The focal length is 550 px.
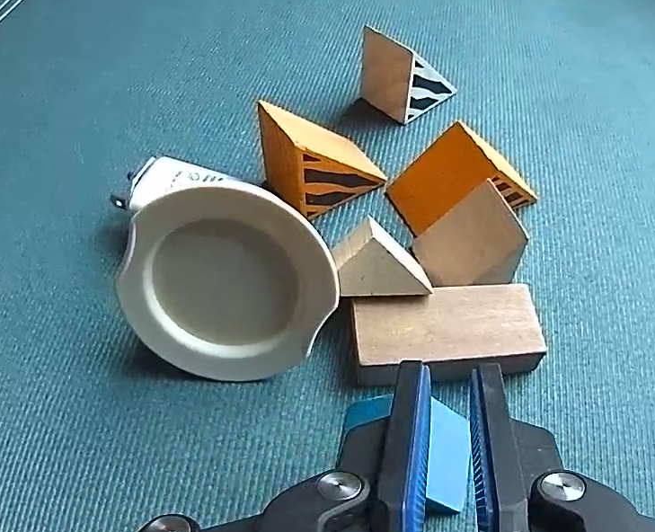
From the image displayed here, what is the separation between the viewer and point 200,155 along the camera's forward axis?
237mm

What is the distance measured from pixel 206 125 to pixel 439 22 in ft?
0.524

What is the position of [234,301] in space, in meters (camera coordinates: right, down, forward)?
(-0.028, 0.011, 0.164)

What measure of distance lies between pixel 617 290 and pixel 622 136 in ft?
0.338

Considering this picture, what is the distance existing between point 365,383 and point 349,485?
0.288 feet

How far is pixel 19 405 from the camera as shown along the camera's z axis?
0.167 meters

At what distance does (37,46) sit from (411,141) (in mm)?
251

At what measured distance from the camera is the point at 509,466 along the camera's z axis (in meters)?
0.082

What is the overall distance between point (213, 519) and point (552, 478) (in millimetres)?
107

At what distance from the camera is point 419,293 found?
6.78 inches

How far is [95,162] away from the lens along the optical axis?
0.775 feet

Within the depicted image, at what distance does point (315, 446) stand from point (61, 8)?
34.4cm

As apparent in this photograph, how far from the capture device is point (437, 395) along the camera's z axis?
0.170m

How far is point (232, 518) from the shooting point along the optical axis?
14.8 centimetres

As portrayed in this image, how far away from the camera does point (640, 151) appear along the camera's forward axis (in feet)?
0.787

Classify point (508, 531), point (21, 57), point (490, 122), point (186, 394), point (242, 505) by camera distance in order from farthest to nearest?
1. point (21, 57)
2. point (490, 122)
3. point (186, 394)
4. point (242, 505)
5. point (508, 531)

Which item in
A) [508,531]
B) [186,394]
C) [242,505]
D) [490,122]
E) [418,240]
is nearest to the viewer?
[508,531]

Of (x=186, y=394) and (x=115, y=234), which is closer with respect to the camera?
(x=186, y=394)

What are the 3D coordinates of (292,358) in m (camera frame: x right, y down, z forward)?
(-0.011, 0.028, 0.169)

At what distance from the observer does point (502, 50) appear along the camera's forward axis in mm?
291

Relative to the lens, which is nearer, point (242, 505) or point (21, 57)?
point (242, 505)

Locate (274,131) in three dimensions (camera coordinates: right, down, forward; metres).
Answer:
(-0.020, -0.047, 0.193)
